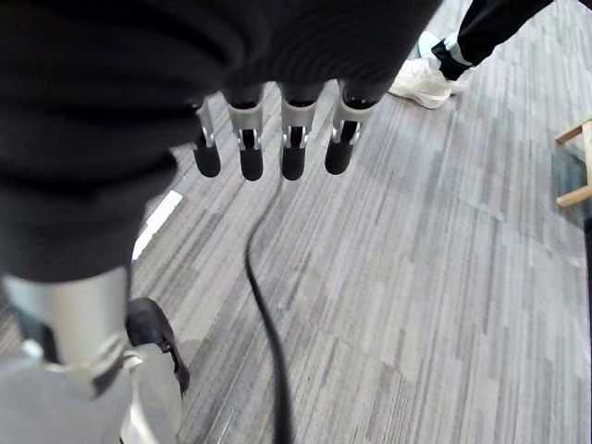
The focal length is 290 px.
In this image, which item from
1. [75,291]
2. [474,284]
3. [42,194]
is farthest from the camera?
[474,284]

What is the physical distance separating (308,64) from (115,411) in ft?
0.566

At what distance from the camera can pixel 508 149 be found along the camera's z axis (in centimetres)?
102.8

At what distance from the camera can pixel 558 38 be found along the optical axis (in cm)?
151.3

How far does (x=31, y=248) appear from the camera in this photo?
0.072 meters

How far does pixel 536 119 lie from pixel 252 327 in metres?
1.362

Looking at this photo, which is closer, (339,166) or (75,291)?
(75,291)

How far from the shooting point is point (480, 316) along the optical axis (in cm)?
75.4

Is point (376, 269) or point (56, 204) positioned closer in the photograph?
point (56, 204)

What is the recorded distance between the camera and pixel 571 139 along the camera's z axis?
1146mm

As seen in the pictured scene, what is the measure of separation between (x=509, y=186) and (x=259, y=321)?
3.073ft

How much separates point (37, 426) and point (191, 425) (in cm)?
46.6

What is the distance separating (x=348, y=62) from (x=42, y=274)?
9.7cm

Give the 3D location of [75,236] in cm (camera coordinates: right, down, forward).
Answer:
(-5.2, -0.1, 7.0)

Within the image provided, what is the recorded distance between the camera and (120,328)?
109 mm

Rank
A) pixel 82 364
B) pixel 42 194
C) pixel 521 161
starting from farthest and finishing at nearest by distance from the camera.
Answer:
pixel 521 161, pixel 82 364, pixel 42 194

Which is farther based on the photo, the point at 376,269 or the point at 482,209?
the point at 482,209

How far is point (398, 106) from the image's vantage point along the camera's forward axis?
942mm

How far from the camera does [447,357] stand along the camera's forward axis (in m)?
0.686

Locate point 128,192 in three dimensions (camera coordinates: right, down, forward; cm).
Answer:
(-3.9, -1.1, 7.1)

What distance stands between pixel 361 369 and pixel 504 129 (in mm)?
1026

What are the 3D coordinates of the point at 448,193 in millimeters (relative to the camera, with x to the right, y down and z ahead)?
(477, -135, 875)

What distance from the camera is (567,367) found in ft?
2.554
